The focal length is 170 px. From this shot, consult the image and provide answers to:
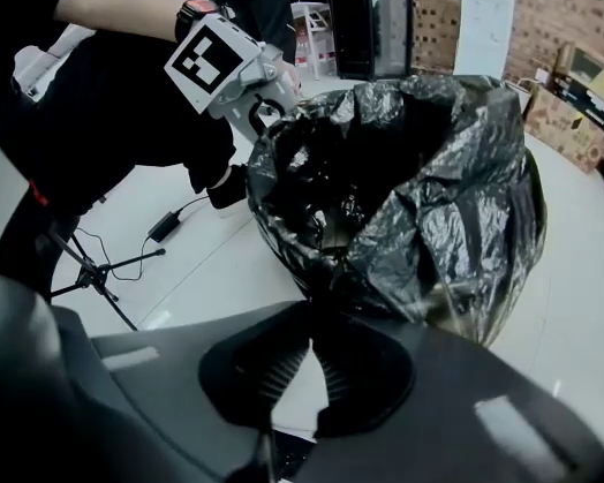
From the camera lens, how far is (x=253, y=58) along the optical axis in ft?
0.352

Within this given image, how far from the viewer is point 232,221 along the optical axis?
1.704 feet

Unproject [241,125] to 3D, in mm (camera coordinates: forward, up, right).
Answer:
(190, 149, -82)

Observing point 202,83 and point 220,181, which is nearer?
point 202,83

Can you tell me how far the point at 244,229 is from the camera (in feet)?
1.622

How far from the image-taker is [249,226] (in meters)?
0.497

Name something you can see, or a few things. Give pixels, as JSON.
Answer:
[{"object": "trash bag", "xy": [429, 203]}]

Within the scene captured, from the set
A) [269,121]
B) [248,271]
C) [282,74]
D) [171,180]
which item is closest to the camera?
[282,74]

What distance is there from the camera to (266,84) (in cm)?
14.8

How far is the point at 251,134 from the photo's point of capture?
201mm

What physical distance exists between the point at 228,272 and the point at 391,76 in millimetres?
1836

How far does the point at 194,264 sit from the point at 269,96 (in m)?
0.481

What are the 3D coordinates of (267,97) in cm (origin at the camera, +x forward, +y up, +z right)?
(16.2, 16.8, -4.3)

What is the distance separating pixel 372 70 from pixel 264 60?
158.4 cm

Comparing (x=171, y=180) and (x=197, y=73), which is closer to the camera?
(x=197, y=73)

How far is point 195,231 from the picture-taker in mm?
535

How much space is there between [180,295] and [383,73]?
1.929 meters

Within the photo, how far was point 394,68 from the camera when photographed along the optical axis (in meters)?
0.921
